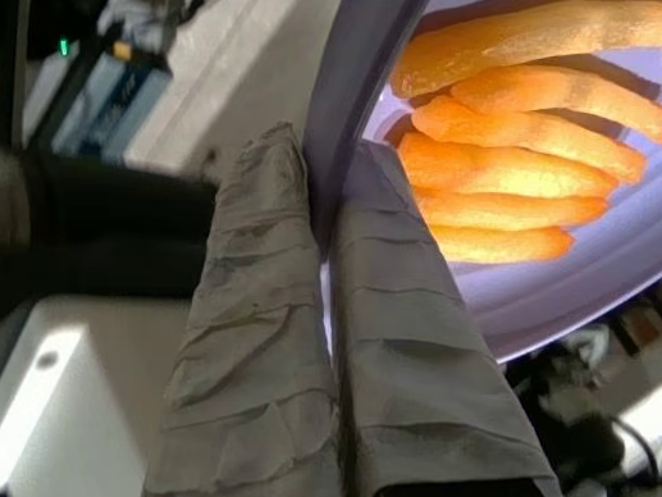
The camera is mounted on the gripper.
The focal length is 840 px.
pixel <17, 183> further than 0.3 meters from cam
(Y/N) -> Y.
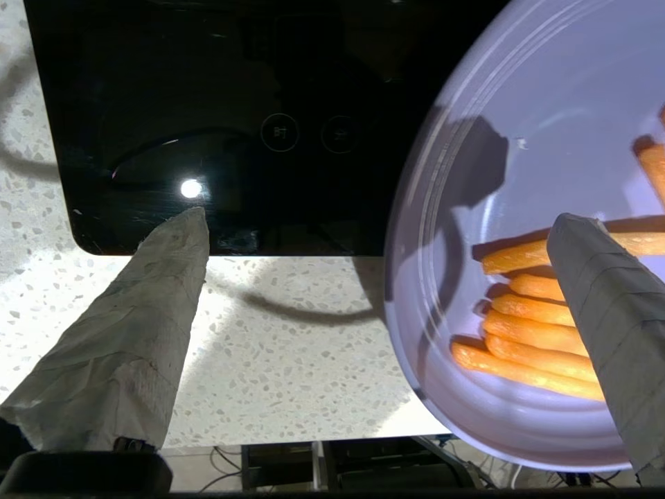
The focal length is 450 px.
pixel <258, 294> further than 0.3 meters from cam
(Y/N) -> N.
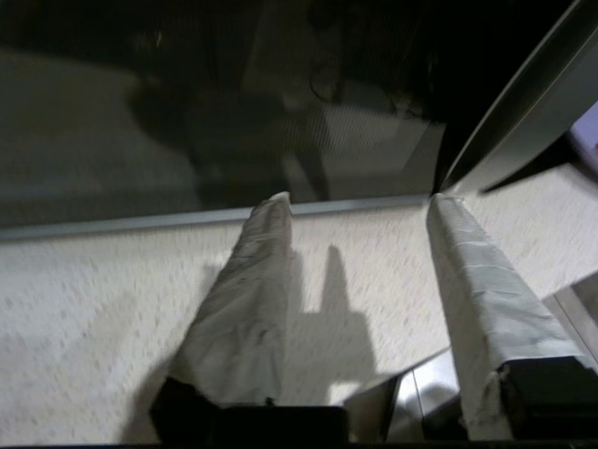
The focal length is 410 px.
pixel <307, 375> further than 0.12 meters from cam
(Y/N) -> Y.
